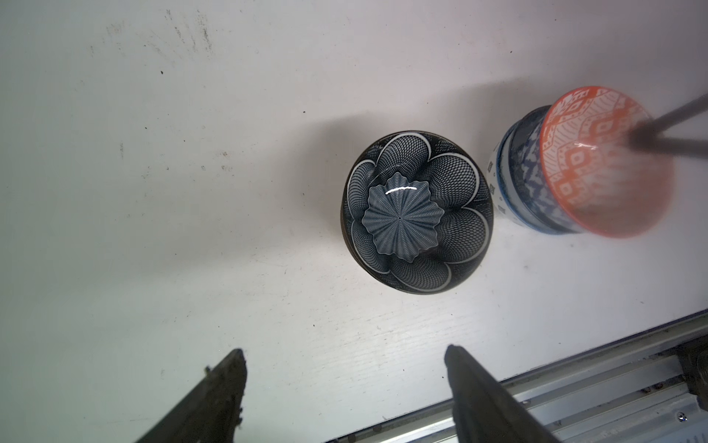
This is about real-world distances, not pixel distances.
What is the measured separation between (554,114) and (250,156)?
0.290 meters

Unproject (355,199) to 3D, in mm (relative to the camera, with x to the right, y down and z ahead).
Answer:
(5, -14, 195)

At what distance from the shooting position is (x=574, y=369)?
0.287 metres

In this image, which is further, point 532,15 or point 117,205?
point 532,15

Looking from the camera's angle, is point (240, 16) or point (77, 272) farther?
point (240, 16)

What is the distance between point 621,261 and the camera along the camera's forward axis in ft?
1.009

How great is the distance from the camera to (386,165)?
20.8 cm

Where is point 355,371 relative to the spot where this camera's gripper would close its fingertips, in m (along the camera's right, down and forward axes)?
(0.006, 0.102, 0.170)

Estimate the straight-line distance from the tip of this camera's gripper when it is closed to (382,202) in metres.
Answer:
0.146

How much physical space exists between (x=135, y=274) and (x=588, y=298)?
51.2 centimetres

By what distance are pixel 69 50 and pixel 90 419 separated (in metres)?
0.367

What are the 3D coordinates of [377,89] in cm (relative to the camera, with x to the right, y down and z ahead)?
(3.3, -14.7, 30.2)

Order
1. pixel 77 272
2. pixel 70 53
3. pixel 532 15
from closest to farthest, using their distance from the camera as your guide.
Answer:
1. pixel 77 272
2. pixel 70 53
3. pixel 532 15

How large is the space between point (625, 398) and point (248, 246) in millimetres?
465

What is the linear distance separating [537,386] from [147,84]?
1.791 ft

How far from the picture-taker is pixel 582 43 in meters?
0.340

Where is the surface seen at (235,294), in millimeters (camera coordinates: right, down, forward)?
(-121, 75, 264)

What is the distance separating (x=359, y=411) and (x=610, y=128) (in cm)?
34.7

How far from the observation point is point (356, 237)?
18.5 cm

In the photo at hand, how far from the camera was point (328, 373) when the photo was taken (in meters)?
0.263

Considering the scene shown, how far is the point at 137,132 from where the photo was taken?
27.4 cm

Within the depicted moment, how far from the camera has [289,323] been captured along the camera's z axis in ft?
0.871

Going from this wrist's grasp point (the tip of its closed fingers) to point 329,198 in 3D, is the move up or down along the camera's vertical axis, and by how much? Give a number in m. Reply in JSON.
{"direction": "up", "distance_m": 0.072}

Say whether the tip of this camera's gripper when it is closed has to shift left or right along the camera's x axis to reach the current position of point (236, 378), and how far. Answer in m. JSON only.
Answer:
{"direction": "left", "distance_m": 0.039}

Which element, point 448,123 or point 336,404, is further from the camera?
point 448,123

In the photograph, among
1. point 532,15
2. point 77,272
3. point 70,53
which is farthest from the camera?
point 532,15

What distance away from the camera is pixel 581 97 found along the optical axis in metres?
0.205
